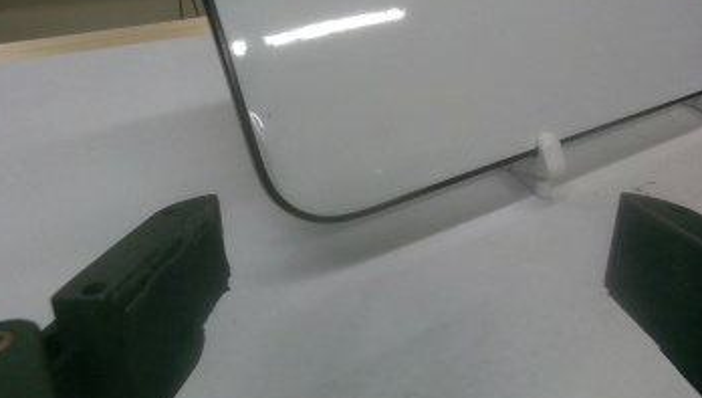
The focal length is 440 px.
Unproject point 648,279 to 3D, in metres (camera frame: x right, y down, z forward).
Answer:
(0.056, 0.015, 0.080)

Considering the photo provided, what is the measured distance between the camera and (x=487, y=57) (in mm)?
207

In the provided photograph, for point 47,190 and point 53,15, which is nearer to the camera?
point 47,190

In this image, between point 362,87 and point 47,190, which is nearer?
point 362,87

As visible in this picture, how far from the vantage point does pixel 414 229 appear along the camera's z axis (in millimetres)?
218

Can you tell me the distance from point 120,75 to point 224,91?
83mm

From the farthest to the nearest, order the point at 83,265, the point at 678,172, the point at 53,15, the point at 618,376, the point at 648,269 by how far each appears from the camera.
1. the point at 53,15
2. the point at 678,172
3. the point at 83,265
4. the point at 618,376
5. the point at 648,269

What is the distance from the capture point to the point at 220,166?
0.25m

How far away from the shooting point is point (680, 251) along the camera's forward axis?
0.237ft

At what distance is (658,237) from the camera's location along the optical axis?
7.7cm

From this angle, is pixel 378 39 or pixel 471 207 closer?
pixel 378 39

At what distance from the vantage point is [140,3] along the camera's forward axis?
4.048 ft

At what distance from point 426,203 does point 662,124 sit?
0.19 metres

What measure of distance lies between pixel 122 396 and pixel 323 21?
0.512ft

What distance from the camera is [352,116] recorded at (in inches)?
7.29

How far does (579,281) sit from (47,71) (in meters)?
0.38

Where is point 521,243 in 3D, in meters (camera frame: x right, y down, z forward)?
(0.084, 0.022, 0.211)

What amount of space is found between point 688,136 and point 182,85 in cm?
34.7

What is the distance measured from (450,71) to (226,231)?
0.435 feet

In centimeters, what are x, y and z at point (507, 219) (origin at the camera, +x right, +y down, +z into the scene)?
(8.1, 1.0, 22.2)

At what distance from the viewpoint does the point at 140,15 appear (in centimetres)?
125.3

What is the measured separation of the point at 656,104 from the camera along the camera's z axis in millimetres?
248

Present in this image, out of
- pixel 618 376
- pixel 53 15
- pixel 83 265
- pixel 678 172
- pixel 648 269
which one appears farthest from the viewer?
pixel 53 15
